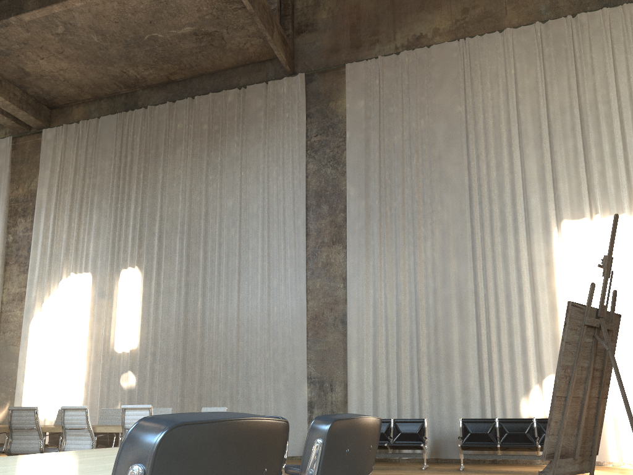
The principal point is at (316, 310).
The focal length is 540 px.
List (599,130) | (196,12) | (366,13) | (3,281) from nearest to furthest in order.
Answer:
(599,130), (196,12), (366,13), (3,281)

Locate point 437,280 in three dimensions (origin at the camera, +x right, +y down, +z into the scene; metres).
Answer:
(2.40, -0.60, 10.72)

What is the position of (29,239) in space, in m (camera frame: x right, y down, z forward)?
(-7.71, -1.94, 14.62)

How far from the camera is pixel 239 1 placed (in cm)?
1131

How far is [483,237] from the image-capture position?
1056 centimetres

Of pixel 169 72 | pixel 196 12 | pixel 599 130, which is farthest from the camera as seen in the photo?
pixel 169 72

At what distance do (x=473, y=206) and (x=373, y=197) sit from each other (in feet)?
6.79

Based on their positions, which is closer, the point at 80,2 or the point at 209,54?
the point at 80,2

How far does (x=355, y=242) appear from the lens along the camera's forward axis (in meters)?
11.4

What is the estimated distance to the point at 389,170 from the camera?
11469 millimetres

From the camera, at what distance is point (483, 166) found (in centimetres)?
1083

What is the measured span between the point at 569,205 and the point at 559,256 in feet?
3.29

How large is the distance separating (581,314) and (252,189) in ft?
33.1

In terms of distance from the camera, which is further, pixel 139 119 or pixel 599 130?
pixel 139 119

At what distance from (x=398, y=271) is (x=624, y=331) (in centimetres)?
418

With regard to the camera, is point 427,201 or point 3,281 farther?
point 3,281

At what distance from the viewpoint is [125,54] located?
12.9 metres

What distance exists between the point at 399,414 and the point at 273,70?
28.3 feet

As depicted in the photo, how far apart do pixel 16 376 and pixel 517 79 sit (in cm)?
1365

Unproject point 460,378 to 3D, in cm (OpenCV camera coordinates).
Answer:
(272, 127, 1028)

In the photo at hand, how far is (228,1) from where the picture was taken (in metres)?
11.3

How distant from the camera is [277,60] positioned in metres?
13.1

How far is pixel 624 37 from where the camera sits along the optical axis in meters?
10.4
